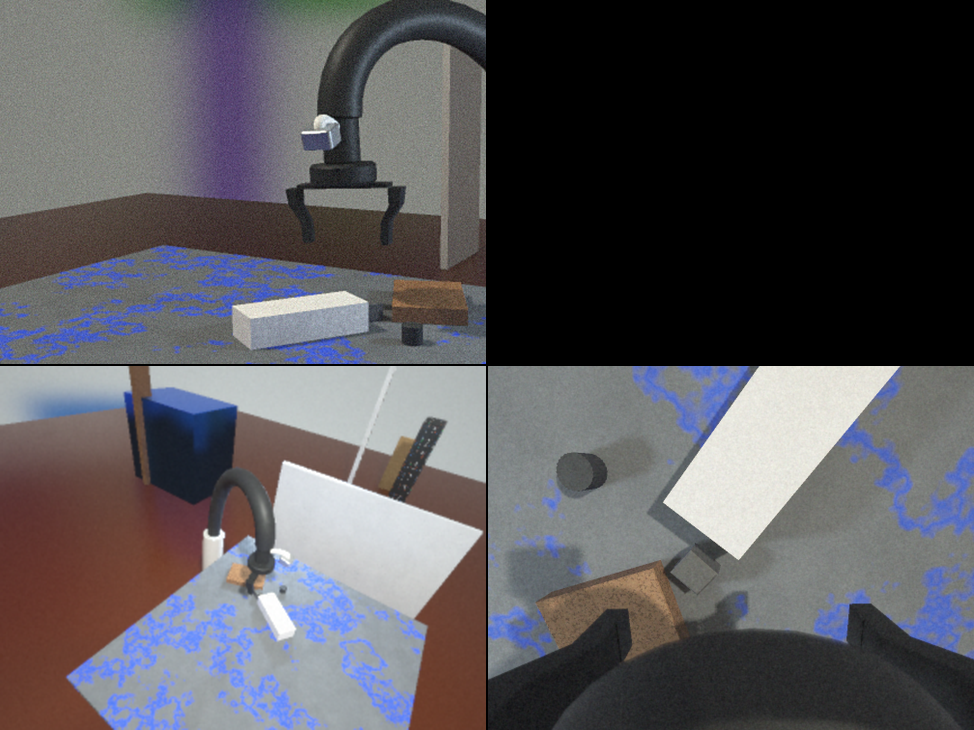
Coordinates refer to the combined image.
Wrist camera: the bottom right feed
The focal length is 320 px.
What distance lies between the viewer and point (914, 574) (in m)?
0.23

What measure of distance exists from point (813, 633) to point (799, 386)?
0.17 m

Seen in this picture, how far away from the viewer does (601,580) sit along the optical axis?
227mm

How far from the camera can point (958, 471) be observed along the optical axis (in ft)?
0.69

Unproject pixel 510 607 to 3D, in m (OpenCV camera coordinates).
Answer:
(-0.175, 0.047, 0.251)

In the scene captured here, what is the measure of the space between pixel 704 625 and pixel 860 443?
17.0 centimetres

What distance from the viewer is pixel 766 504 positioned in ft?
0.61

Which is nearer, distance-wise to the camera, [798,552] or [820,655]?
[820,655]

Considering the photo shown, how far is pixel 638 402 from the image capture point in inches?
8.21

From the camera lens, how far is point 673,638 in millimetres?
227

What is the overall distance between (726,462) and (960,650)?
22.7cm

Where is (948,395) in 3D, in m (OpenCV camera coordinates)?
(0.134, -0.094, 0.199)

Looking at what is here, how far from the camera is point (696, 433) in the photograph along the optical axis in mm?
212

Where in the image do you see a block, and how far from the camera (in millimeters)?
(696, 569), 210 millimeters

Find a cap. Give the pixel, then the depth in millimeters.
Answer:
(580,471), 200 millimeters

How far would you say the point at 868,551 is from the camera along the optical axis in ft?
0.74

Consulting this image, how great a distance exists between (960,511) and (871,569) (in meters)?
0.07
